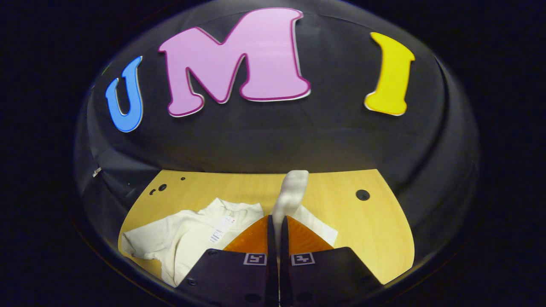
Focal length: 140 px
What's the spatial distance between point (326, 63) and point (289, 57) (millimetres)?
83mm
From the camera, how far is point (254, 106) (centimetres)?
29.7cm
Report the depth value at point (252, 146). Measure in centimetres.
39.7cm
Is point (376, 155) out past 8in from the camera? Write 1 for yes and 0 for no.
1
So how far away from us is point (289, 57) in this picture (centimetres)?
20.6cm
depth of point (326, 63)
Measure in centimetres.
21.3cm
